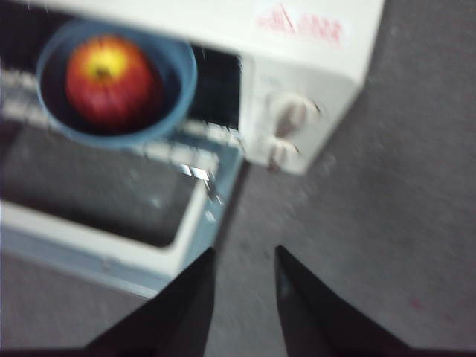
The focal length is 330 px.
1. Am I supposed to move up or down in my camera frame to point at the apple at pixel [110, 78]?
up
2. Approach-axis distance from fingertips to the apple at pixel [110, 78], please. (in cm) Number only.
15.8
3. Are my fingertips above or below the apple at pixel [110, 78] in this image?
below
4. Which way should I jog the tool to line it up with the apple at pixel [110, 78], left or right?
left
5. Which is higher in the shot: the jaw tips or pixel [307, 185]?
pixel [307, 185]
